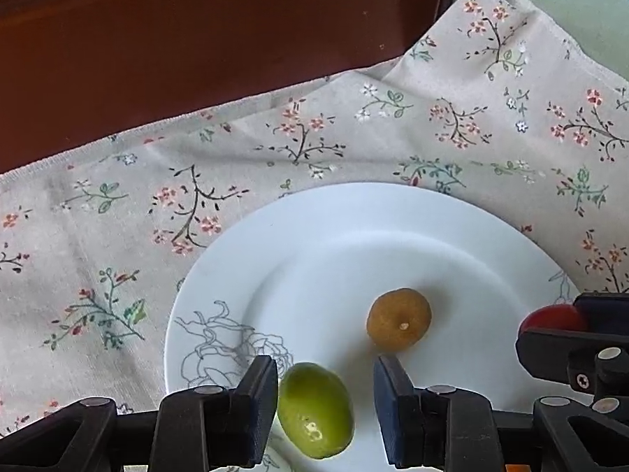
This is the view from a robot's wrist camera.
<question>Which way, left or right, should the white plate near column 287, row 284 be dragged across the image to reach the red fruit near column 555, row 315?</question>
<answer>right</answer>
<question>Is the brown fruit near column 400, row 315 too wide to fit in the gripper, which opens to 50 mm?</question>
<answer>no</answer>
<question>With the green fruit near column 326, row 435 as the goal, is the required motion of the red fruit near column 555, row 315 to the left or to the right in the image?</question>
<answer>left</answer>
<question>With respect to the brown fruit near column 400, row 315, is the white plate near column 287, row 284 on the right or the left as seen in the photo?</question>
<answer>left</answer>
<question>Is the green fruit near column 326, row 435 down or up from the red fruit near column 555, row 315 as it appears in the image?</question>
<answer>down</answer>
